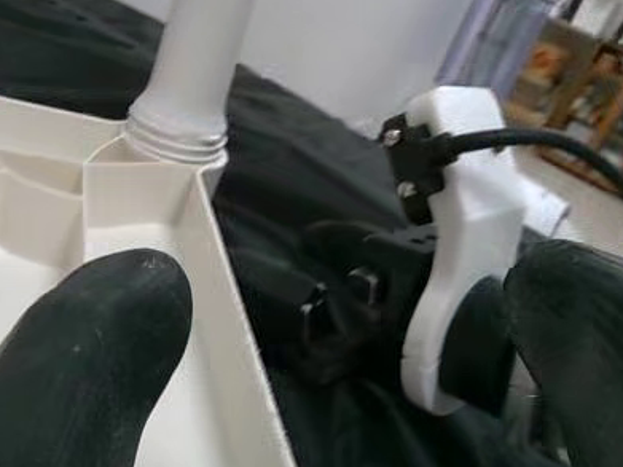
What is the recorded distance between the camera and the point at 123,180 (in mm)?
295

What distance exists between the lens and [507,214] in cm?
23.4

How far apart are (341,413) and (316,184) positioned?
268mm

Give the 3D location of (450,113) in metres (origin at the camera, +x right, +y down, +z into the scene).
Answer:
(0.047, -0.041, 0.221)

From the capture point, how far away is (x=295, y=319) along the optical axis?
258 mm

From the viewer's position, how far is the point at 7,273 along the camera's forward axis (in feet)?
0.79

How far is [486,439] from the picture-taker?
27.1 cm

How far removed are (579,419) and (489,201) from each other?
15.5 centimetres

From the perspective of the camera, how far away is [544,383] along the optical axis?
91 millimetres

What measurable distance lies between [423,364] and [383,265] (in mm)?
44

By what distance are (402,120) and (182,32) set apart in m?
0.15

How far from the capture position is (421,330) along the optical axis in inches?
9.29

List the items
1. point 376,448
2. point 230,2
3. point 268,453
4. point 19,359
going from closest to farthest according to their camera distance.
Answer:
point 19,359
point 268,453
point 376,448
point 230,2

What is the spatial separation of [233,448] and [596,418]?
0.490ft

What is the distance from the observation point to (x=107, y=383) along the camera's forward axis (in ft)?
0.23

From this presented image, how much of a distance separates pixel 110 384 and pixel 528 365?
62mm

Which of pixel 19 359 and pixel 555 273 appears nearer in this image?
pixel 19 359

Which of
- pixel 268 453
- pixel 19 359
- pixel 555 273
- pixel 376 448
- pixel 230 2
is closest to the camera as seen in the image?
pixel 19 359

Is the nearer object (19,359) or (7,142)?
(19,359)

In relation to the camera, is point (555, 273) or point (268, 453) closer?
point (555, 273)

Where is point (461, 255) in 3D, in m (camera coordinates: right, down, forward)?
(0.052, 0.008, 0.227)

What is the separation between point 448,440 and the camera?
263mm

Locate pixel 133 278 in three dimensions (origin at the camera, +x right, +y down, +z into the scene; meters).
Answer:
(-0.025, 0.006, 0.087)
